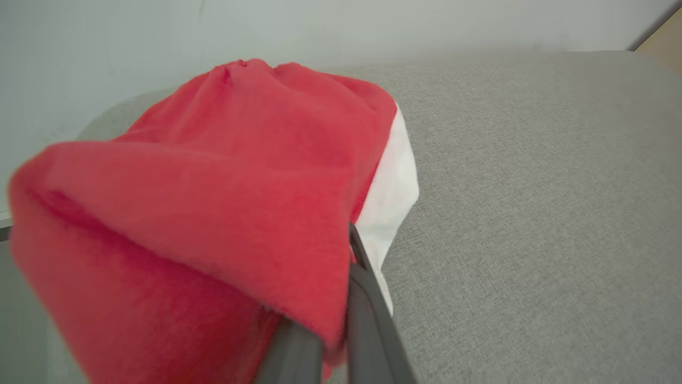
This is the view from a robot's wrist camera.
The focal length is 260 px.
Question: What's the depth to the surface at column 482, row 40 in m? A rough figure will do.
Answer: About 0.50 m.

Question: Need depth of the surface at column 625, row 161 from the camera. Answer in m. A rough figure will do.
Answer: Roughly 0.25 m from the viewpoint.

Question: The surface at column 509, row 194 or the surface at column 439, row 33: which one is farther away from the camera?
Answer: The surface at column 439, row 33 is deeper.

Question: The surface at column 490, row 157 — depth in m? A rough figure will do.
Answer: Its depth is about 0.23 m.

